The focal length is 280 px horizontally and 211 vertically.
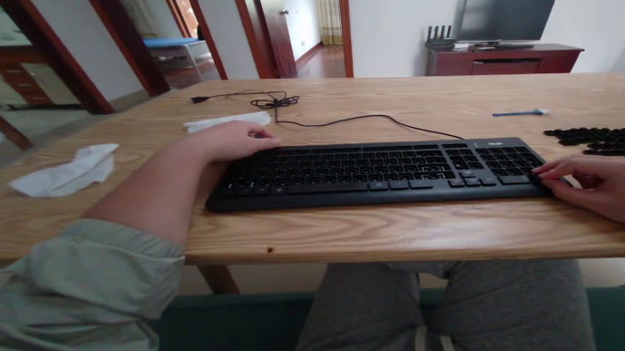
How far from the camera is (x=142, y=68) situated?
2797 millimetres

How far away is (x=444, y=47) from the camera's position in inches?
78.19

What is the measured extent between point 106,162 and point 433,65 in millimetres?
2289

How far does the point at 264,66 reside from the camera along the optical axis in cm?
273.9

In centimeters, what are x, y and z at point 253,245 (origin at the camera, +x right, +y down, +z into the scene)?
(-5.3, 8.8, 30.0)

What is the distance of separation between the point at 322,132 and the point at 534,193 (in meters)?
0.34

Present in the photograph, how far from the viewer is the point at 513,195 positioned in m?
0.29

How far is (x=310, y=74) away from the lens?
14.857ft

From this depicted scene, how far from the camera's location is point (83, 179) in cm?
44.9

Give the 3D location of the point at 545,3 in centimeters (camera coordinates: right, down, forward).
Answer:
(172.3, -169.2, 161.9)

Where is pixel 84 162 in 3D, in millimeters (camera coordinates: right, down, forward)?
(-325, -29, 487)

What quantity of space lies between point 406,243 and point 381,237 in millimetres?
25

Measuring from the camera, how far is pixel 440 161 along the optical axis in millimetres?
351

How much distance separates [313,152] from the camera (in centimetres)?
40.7

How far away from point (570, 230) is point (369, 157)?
0.810ft

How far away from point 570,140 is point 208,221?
1.755 feet

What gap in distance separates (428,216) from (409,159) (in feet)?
0.37

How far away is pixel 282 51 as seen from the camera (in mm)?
2905
